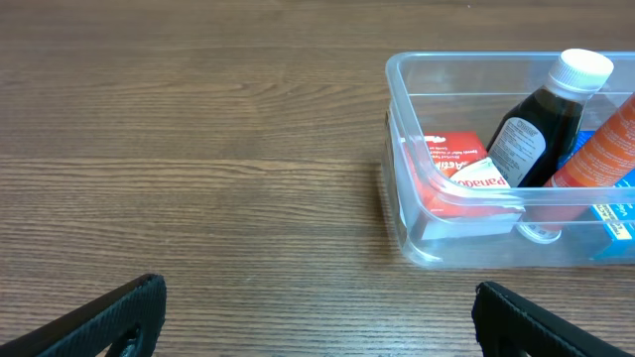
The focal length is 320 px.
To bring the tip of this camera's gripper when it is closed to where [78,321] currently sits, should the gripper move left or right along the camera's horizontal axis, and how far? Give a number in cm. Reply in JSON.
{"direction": "left", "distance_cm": 4.7}

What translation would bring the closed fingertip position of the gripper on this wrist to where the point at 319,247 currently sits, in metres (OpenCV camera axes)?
(0.001, 0.017, 0.145)

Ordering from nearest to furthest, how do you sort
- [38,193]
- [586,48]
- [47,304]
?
[47,304]
[38,193]
[586,48]

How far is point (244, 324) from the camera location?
0.203m

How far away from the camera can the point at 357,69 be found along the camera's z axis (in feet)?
1.313

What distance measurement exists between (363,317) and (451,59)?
19.2 centimetres

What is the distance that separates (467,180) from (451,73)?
82 mm

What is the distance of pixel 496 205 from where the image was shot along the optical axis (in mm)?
155

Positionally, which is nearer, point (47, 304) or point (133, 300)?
point (133, 300)

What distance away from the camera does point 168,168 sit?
28.7 centimetres

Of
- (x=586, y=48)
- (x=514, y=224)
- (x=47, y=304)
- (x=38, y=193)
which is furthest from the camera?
(x=586, y=48)

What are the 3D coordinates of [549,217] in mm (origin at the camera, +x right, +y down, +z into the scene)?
(127, 21, 176)

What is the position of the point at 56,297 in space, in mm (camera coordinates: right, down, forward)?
(-173, 78, 210)

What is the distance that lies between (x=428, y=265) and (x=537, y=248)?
0.231ft

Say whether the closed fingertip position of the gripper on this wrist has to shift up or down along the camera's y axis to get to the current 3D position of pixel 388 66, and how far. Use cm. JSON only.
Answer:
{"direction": "up", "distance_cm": 11.1}

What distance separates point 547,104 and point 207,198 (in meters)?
0.261

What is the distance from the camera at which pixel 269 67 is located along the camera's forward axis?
39.8 cm

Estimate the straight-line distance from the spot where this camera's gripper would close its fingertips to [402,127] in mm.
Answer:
121

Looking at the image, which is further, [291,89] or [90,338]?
[291,89]

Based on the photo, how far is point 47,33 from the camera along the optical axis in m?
0.442

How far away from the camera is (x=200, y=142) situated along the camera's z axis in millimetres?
309

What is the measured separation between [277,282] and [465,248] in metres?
0.128

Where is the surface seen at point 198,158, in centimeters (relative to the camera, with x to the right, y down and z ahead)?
(-11.1, -2.0, 29.5)

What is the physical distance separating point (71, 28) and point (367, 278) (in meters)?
0.532

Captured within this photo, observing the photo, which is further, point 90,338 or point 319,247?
point 319,247

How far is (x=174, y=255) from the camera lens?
232mm

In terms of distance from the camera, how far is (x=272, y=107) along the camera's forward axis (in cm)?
34.7
